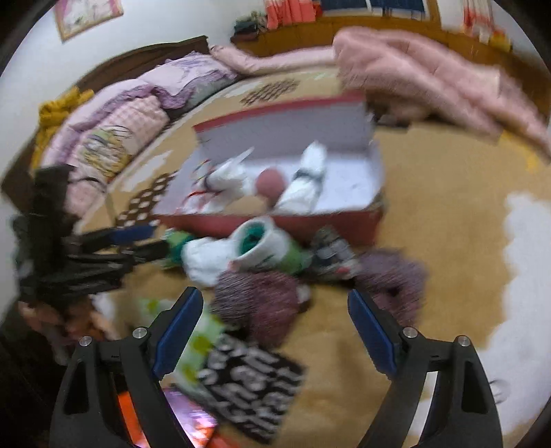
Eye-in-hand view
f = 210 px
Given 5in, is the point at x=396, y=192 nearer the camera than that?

no

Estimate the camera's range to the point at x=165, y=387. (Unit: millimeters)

150mm

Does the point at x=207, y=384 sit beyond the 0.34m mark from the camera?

no

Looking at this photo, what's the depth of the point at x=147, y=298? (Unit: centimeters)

23cm

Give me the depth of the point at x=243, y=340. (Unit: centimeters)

17cm

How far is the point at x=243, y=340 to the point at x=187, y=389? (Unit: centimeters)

8cm

